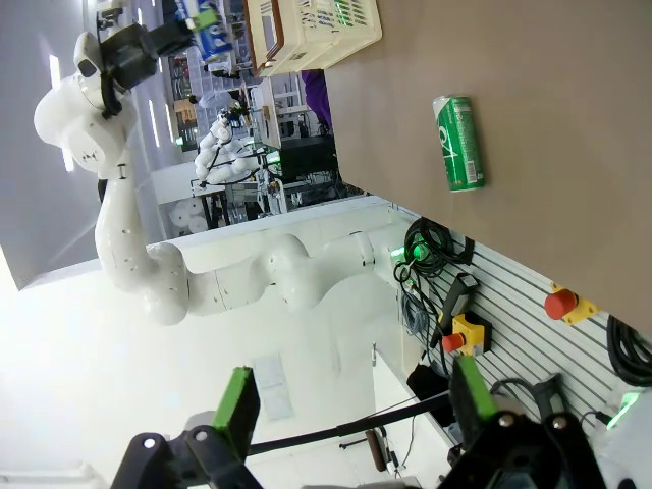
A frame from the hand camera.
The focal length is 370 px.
Report the point-to-point distance between the surface at (537, 125) and the surface at (581, 17).
a: 0.6 inches
b: 2.8 inches
c: 1.3 inches
d: 5.9 inches
Answer:
d
Tell me the distance from the viewpoint to the surface at (581, 17).
a: 1.9 inches
b: 19.7 inches
c: 9.1 inches
d: 4.2 inches
Answer:
c
Does the surface at (343, 416) fall at a range of less than 80 inches from the camera?
a: Yes
b: No
Answer:
a
does the camera sit more than 9.9 inches from the surface at (560, 193)
a: Yes
b: No
Answer:
a
What is the distance between the surface at (541, 202) and the surface at (343, 416), measured point to point?
a: 78.4 inches
b: 30.7 inches
c: 49.1 inches
d: 19.2 inches
Answer:
c
What depth would a depth sensor at the camera report for the surface at (559, 272)?
a: 66.6 inches
b: 14.9 inches
c: 31.6 inches
d: 140.7 inches
Answer:
b
Which would the camera see as farther away: the surface at (537, 125) or the surface at (602, 297)?
a: the surface at (537, 125)
b: the surface at (602, 297)
Answer:
a
